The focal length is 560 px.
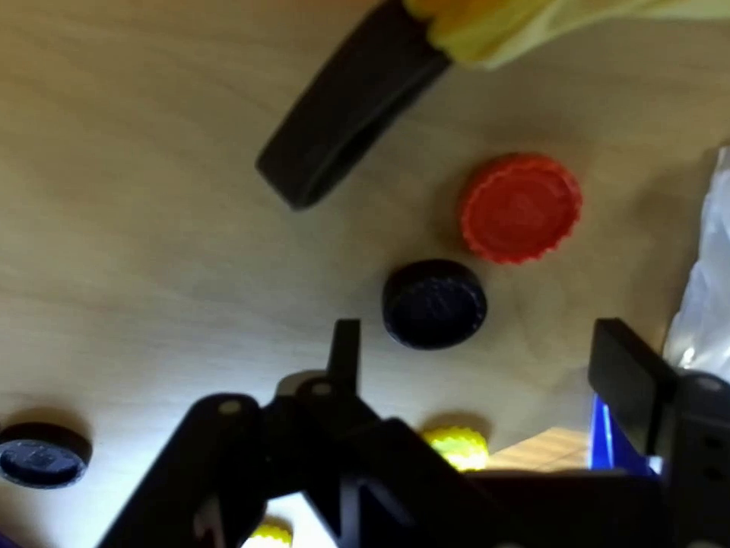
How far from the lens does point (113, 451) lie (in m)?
0.210

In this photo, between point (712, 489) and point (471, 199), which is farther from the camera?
point (471, 199)

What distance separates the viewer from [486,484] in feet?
0.302

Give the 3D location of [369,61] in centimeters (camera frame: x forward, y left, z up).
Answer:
(8.7, -0.1, 3.3)

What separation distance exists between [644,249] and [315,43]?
11.0 cm

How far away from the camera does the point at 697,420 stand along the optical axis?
100mm

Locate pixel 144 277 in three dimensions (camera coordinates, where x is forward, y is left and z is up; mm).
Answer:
(158, 62, -1)

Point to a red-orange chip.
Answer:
(521, 208)

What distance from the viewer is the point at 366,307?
6.70 inches

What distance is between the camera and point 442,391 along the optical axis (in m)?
0.199

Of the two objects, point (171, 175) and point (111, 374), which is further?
point (111, 374)

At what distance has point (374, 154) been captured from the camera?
13.8 centimetres

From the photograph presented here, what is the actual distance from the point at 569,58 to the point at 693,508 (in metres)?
0.095

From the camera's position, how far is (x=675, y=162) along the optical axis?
14.4 centimetres

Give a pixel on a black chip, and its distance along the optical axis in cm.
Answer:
(434, 304), 16.2 cm

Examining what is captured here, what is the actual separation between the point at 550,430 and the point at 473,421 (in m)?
0.033

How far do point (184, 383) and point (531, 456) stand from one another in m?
0.141

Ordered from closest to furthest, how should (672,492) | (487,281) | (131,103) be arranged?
1. (672,492)
2. (131,103)
3. (487,281)

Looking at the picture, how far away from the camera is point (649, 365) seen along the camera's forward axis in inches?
5.14
